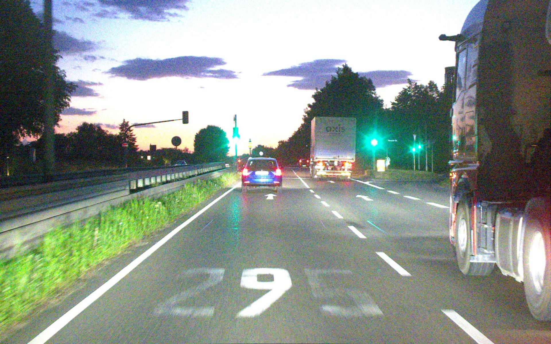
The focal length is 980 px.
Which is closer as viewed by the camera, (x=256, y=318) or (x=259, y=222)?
(x=256, y=318)

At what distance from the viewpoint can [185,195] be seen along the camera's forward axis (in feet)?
91.8

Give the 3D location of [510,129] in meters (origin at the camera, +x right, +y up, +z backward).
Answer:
(2.69, 0.44, -11.17)

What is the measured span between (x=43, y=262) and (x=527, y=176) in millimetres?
5458

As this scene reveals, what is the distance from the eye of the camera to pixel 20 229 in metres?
10.3

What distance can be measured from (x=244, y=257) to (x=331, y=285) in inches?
131

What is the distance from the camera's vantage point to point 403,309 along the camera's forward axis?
10006 millimetres

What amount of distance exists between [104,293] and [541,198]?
5.10 m

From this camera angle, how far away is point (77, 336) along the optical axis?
328 inches

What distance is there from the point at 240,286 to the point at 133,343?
3697 mm

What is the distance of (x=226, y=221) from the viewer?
22972mm

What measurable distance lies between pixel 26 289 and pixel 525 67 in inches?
236

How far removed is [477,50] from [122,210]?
696 centimetres

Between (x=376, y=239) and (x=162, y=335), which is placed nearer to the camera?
(x=162, y=335)

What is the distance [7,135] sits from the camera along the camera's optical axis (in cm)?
6211

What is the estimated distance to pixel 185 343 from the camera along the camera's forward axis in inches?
315

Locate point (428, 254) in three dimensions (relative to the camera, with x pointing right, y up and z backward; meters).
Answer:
(2.48, -1.37, -15.76)

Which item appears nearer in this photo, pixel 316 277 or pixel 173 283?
pixel 173 283

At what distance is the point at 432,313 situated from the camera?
972cm

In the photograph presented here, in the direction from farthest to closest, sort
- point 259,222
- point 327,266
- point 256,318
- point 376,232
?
point 259,222
point 376,232
point 327,266
point 256,318

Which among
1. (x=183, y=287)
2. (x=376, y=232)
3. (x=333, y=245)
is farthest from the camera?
(x=376, y=232)

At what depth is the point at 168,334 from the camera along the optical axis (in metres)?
8.44

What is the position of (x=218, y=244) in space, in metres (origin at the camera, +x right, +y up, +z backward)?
(-0.95, -1.31, -16.93)
